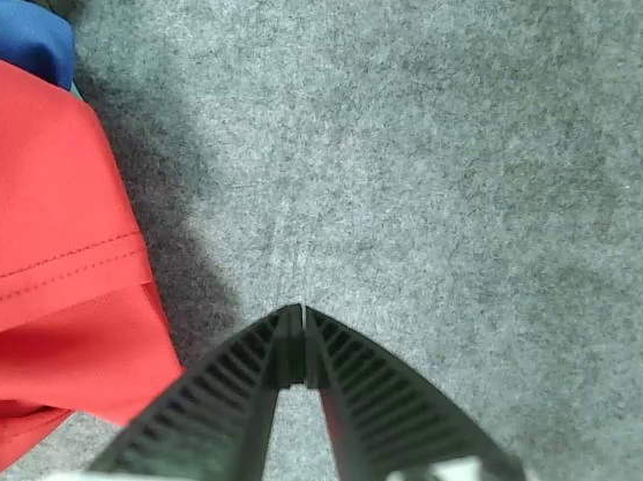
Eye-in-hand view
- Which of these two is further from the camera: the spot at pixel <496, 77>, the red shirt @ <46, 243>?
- The spot at pixel <496, 77>
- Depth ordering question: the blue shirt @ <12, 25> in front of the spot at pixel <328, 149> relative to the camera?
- Yes
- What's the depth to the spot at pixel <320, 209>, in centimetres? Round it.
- 23 centimetres
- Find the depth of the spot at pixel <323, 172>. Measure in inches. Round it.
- 9 inches
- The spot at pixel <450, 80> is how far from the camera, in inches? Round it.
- 8 inches
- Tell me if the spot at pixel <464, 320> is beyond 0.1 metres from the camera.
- Yes
